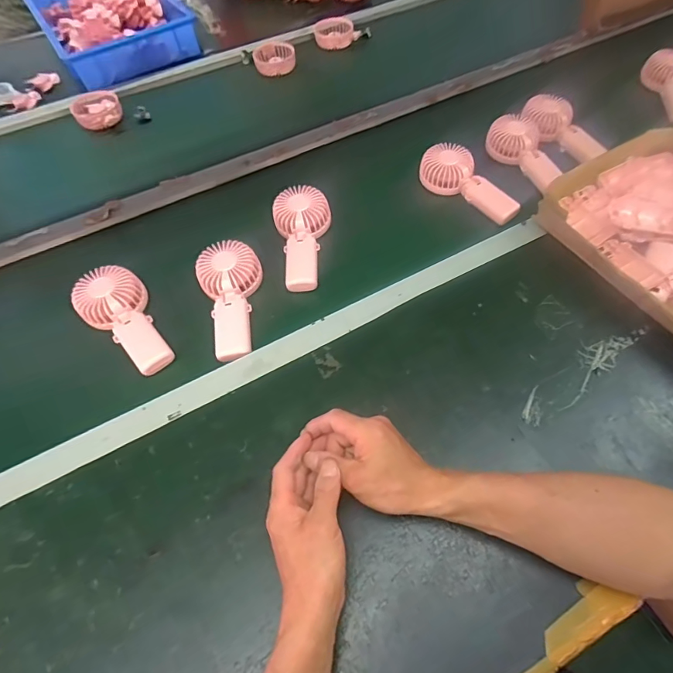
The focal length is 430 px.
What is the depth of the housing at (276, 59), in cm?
96.0
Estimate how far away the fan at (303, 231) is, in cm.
65.5
